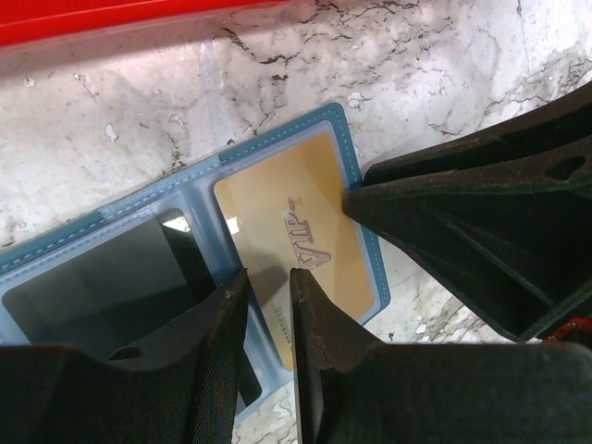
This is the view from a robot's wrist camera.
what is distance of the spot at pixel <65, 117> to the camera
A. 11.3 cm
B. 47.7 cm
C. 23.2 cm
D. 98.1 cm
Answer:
A.
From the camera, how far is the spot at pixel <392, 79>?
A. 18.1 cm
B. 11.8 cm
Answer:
A.
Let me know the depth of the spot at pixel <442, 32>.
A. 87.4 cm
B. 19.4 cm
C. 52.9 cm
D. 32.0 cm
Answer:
B.
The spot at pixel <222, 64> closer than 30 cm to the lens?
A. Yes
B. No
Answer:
A.
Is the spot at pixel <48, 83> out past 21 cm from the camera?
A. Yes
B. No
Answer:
B.
